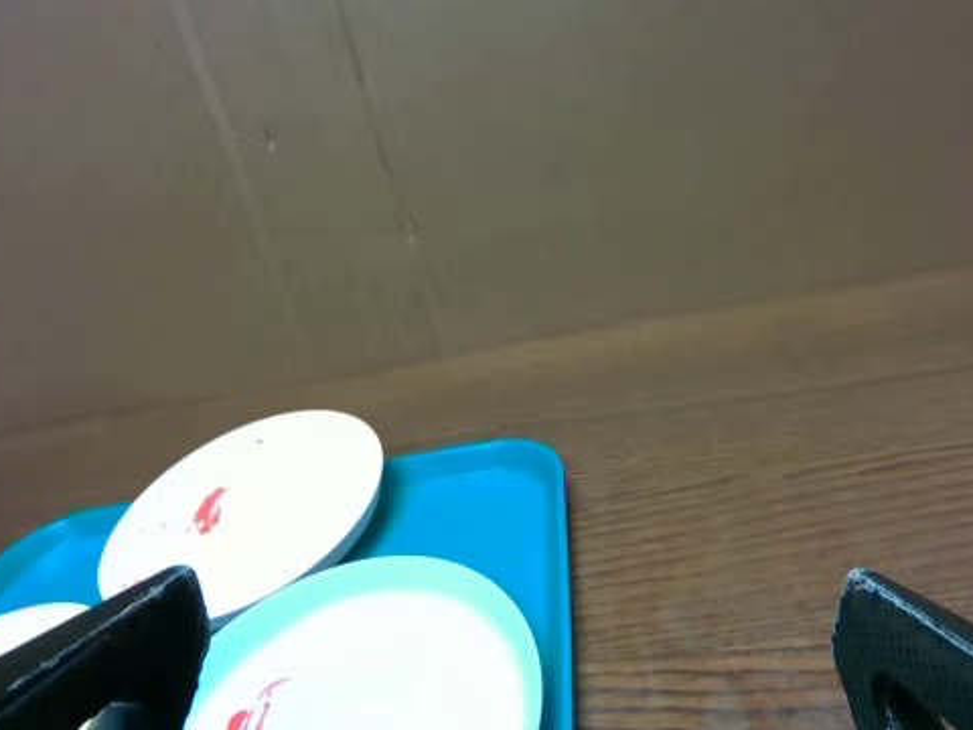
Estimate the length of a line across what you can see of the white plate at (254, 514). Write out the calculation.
Actual size ≈ 18.4 cm
Opposite edges: (100, 586), (380, 449)
Apparent size = √((380 − 100)² + (586 − 449)²) = 312 px
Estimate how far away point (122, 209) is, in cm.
61.1
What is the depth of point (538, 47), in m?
0.52
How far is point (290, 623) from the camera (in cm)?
34.2
